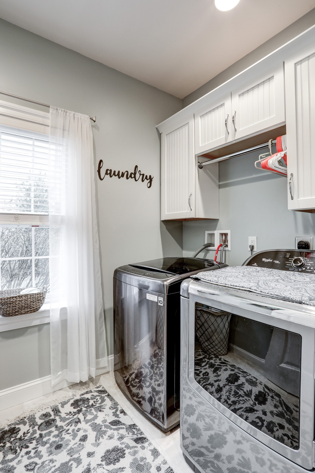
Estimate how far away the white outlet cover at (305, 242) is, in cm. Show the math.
Edge pixels: (295, 243), (313, 243)
True size ~ 12.0 cm
Size in pixels = 313 - 295 = 18 px
Focal length ~ 240 px
Distance = focal length * true size / size in pixels = 240 * 12.0 / 18 = 160.0 cm
